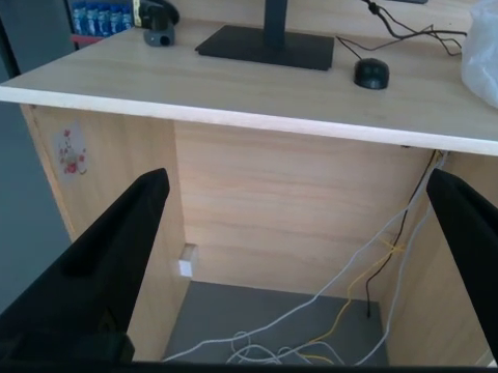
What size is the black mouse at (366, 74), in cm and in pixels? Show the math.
True span ≈ 4.9 cm
Opposite edges: (354, 74), (388, 74)
Apparent span = 388 - 354 = 34 px
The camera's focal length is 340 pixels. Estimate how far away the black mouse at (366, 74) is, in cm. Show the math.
Distance from the camera = focal length × true span / apparent span = 340 × 4.9 / 34 = 49.0 cm
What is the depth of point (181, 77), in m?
0.457
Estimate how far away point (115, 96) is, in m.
0.385
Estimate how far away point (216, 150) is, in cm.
93.4
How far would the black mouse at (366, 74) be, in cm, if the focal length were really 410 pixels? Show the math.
Distance from the camera = focal length × true span / apparent span = 410 × 4.9 / 34 = 59.1 cm
